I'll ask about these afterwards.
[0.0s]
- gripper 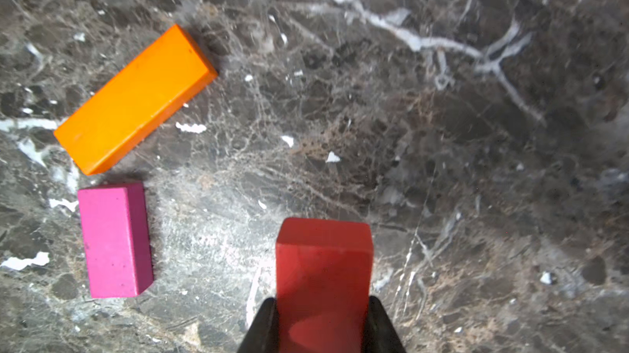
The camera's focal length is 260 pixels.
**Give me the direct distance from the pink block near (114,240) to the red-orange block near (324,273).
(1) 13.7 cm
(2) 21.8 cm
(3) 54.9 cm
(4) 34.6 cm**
1

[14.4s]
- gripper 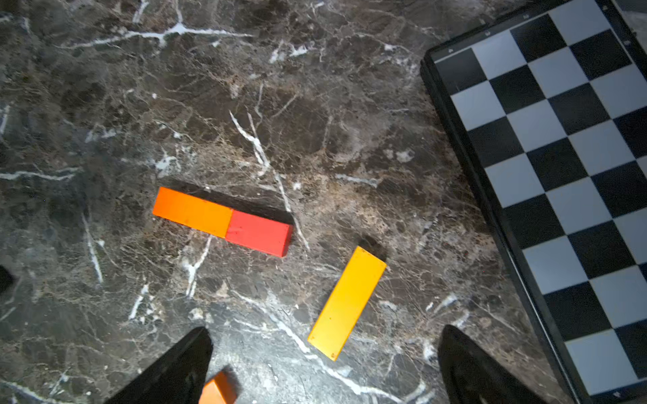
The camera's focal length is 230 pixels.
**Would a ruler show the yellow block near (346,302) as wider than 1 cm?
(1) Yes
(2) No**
1

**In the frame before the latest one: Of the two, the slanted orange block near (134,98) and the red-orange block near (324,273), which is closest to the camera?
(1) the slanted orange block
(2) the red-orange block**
2

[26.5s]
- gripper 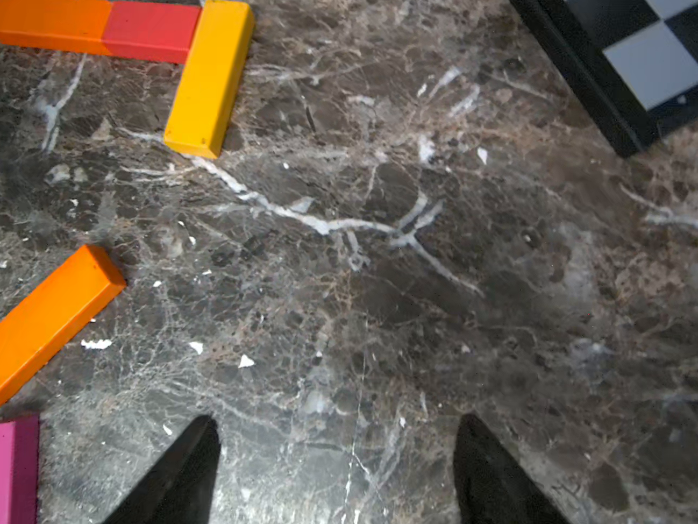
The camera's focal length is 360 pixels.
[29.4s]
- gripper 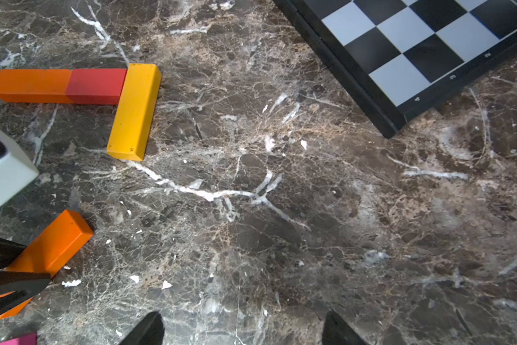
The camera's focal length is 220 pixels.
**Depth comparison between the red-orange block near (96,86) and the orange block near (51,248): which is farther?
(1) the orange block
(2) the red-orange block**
2

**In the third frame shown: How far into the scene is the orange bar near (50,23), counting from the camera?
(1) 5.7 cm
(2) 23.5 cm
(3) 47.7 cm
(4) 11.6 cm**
2

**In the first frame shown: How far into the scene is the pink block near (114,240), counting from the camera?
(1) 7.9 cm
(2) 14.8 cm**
2

